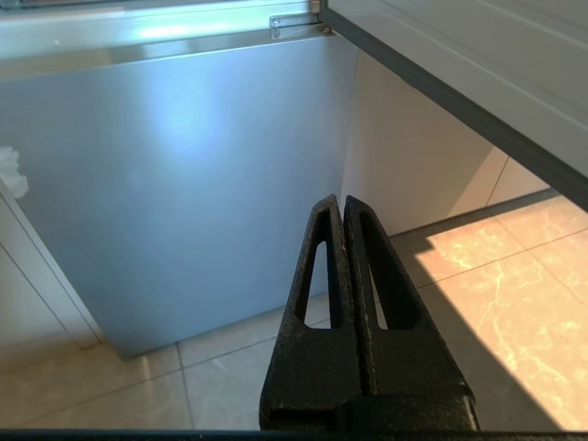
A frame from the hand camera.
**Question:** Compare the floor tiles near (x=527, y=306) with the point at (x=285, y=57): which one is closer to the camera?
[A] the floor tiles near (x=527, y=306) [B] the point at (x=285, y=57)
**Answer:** B

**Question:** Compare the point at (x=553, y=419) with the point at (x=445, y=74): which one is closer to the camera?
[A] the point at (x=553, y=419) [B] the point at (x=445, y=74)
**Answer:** B

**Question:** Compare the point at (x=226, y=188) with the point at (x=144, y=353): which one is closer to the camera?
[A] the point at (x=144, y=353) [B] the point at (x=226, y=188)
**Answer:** B

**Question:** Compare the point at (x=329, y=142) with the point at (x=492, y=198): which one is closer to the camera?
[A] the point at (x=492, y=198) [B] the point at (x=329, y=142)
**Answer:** B

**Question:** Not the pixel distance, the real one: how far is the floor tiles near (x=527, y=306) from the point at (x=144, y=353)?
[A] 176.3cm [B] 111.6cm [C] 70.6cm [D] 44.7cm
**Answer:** B

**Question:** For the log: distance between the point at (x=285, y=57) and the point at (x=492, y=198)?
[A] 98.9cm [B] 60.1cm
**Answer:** A

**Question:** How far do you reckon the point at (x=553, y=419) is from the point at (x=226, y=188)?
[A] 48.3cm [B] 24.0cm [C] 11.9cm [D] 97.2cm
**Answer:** D

